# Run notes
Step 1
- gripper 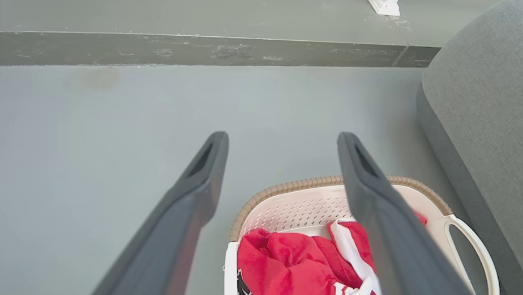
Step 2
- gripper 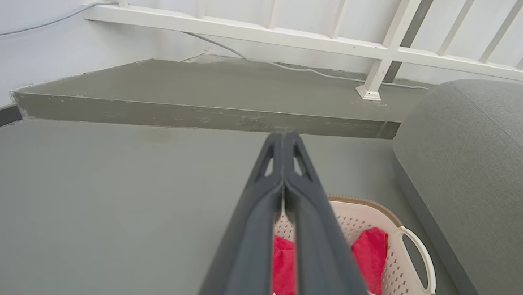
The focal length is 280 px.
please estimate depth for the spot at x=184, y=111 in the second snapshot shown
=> ~0.749 m.
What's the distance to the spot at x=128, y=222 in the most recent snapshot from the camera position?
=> ~0.557 m.
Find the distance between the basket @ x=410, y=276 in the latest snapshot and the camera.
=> ~0.444 m.
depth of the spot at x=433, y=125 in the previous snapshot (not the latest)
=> ~0.507 m.
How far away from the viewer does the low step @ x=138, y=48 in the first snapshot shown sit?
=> ~0.516 m.
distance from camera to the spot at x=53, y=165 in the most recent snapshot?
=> ~0.619 m.
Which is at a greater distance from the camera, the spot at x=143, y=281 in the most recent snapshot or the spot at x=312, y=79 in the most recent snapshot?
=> The spot at x=312, y=79 in the most recent snapshot.
